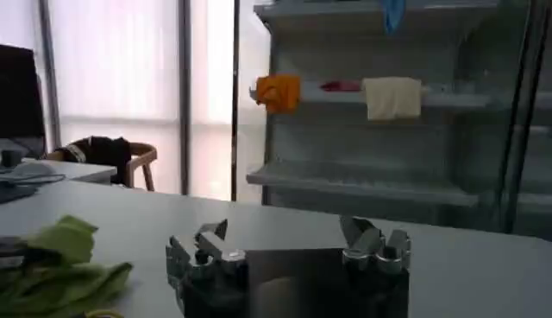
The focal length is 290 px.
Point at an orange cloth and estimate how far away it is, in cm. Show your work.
Location: (278, 91)
Edge pixels: (254, 94), (299, 94)
Apparent size = 299 - 254 = 45 px
Physical size ≈ 18.9 cm
Distance from the camera = focal length · physical size / apparent size = 290 · 18.9 / 45 = 121.8 cm
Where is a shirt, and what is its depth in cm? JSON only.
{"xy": [72, 241], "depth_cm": 32.8}
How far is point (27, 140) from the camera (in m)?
1.063
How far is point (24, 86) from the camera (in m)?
1.044
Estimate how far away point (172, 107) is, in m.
2.020
